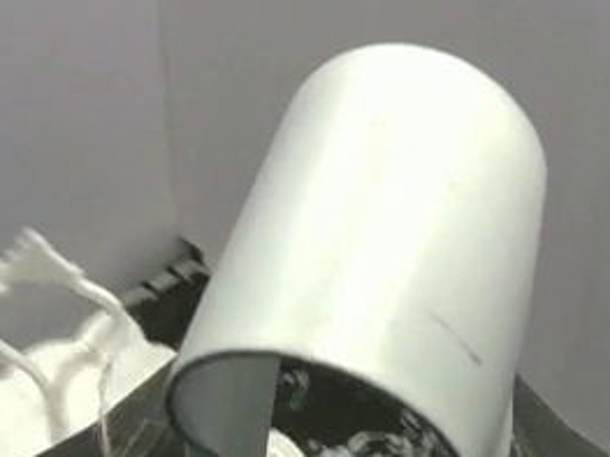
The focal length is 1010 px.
For this image, is the surface at (483,28) less than 80 centimetres away from the camera?
yes
How much more depth does the surface at (3,110) have than the surface at (490,240), in centimetres?
64.7
In terms of distance to the camera, which is greater: the surface at (578,73) or the surface at (77,26)?
surface at (77,26)
What's the straight distance from the surface at (483,28) over to the surface at (3,110), in centimetres?
36.0
Give me the range from the camera to the surface at (186,35). (in centimetres)
83.2
